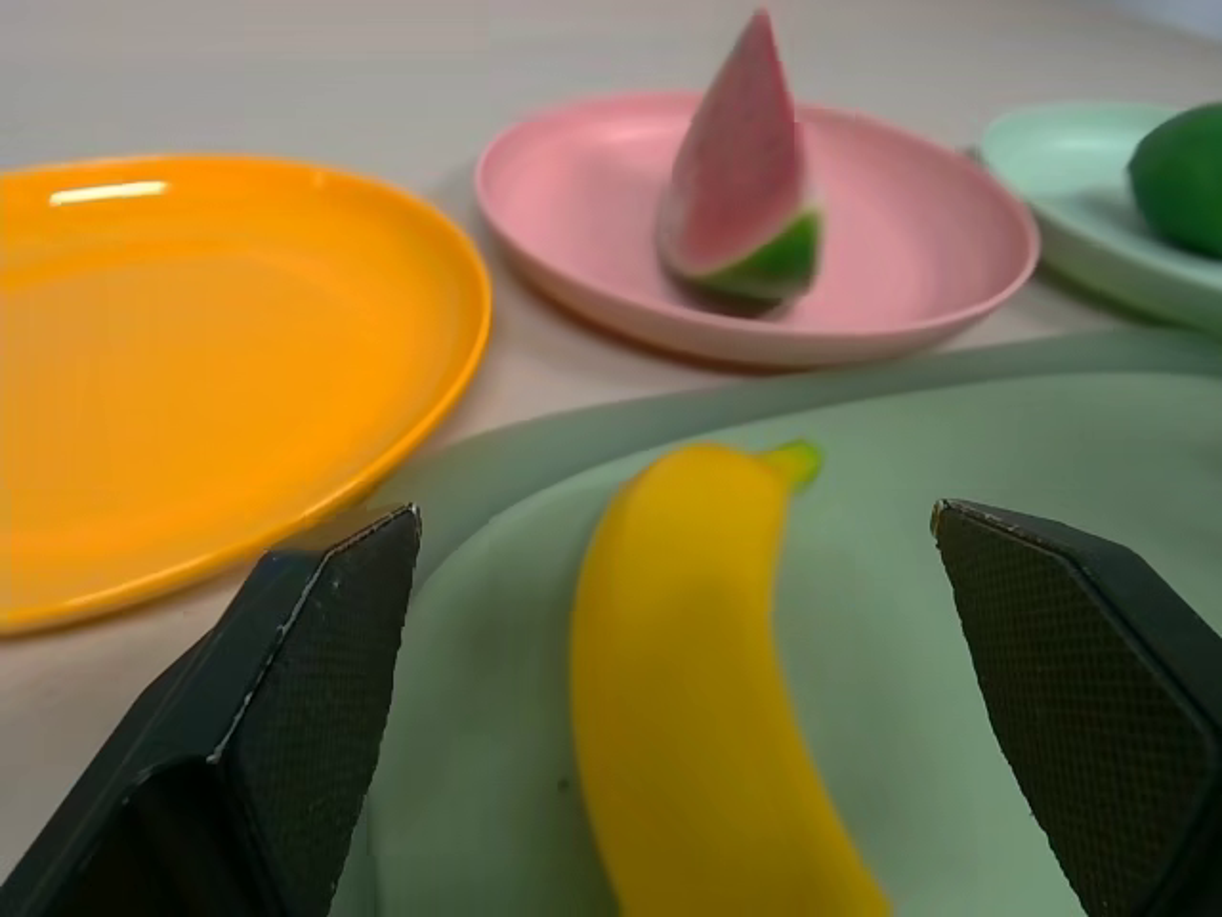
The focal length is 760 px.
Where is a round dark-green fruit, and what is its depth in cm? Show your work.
Position in the image: (1177, 161)
Edges: (1175, 117), (1175, 243)
Size in pixels = 243 - 117 = 126 px
Physical size: about 4.7 cm
Depth = focal length * physical size / size in pixels = 760 * 4.7 / 126 = 28.3 cm
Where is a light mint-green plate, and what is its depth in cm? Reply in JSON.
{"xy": [478, 816], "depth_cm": 11.9}
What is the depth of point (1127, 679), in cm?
6.5
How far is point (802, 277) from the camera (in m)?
0.226
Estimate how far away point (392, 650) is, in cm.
8.9
